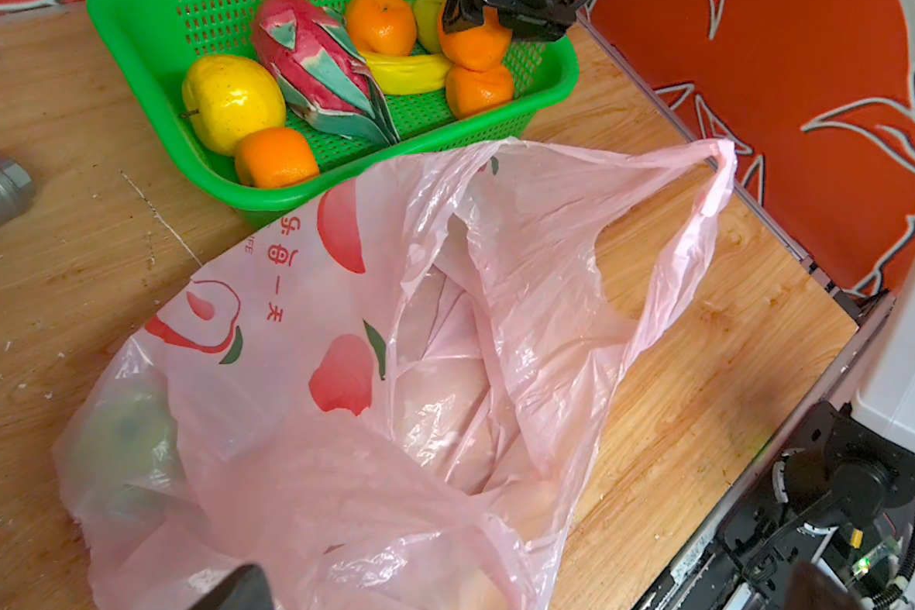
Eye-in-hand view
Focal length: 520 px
**Question:** Is the gripper to the left of the pale pink plastic bag at x=426, y=435 in the image?
**Answer:** Nope.

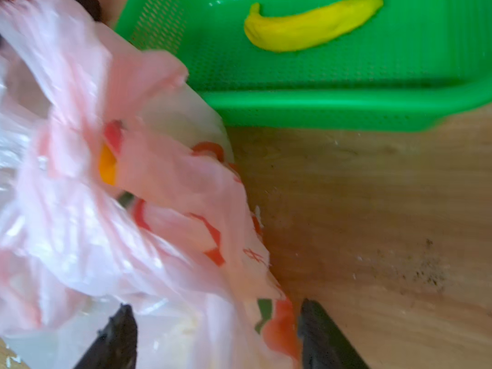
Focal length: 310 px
**Question:** Is the gripper to the left of the yellow-green fruit at x=289, y=33 in the image?
**Answer:** Yep.

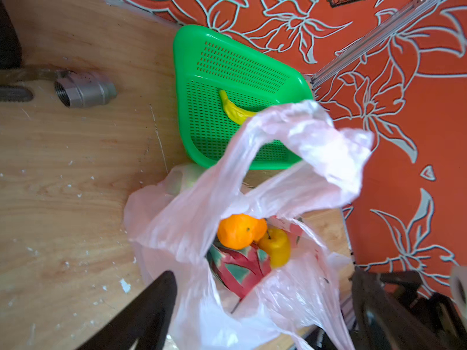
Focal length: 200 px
**Question:** Is the gripper to the left of the metal fitting at x=83, y=90 in the image?
**Answer:** Nope.

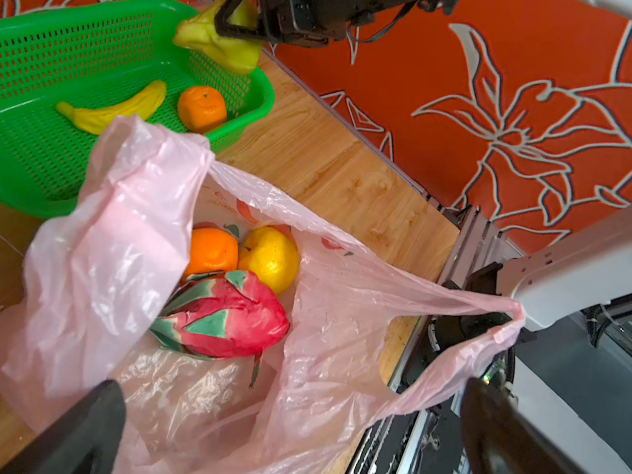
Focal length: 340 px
**Question:** Is the gripper to the left of the plastic bag at x=203, y=421 in the image?
**Answer:** Nope.

